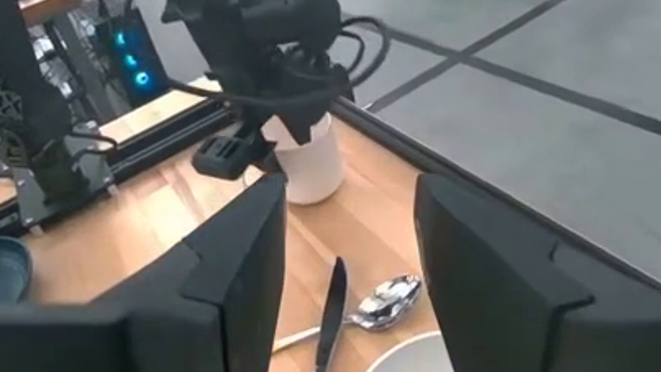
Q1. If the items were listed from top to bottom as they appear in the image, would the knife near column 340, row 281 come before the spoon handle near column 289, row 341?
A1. Yes

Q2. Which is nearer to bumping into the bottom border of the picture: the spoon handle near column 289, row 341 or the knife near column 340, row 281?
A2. The spoon handle

